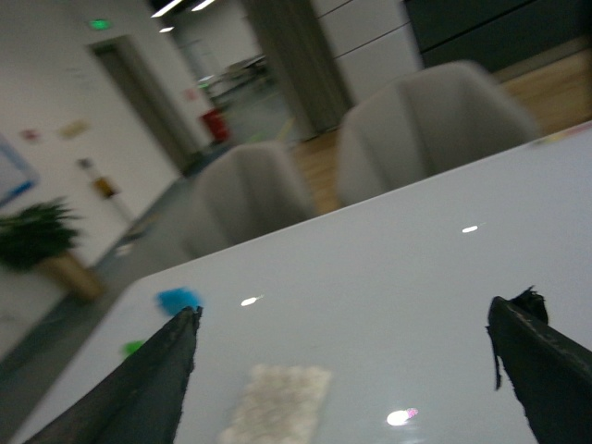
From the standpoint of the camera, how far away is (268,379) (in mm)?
533

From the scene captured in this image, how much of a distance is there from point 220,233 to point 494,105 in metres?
0.83

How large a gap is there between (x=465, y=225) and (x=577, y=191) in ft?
0.57

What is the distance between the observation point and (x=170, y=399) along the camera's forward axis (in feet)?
0.27

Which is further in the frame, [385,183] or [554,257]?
[385,183]

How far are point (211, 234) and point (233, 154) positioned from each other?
0.864 feet

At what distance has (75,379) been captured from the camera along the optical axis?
829mm

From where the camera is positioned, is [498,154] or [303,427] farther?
[498,154]

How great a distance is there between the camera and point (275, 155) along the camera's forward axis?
3.402 ft

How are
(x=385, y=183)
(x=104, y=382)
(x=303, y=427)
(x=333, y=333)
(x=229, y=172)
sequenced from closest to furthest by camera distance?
(x=104, y=382)
(x=303, y=427)
(x=333, y=333)
(x=385, y=183)
(x=229, y=172)

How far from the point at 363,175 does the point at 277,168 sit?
25.0 centimetres

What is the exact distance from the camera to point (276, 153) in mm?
1039

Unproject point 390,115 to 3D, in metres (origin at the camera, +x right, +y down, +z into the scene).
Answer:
(0.232, -0.274, 0.904)

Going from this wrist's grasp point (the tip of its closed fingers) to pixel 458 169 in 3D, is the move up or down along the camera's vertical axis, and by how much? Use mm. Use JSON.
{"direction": "up", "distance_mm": 148}

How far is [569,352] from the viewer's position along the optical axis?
75 mm

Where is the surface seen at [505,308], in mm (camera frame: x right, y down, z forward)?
(52, 20, 91)

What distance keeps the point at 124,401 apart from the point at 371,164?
0.91 meters

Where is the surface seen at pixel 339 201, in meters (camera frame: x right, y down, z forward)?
(0.109, -0.064, 0.927)

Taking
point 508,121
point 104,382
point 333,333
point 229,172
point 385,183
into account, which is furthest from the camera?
point 229,172

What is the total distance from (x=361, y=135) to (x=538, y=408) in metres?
0.90

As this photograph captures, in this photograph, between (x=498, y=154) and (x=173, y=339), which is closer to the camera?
(x=173, y=339)

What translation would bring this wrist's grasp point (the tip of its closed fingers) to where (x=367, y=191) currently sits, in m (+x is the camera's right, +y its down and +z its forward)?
(0.168, -0.108, 0.811)

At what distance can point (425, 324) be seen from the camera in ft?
1.70

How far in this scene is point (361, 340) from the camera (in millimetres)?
542

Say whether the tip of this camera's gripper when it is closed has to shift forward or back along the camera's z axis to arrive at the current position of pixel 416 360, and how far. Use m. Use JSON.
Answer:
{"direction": "forward", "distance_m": 0.373}

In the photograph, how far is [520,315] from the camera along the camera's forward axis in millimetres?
88

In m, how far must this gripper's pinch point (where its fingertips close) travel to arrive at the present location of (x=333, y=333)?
0.50
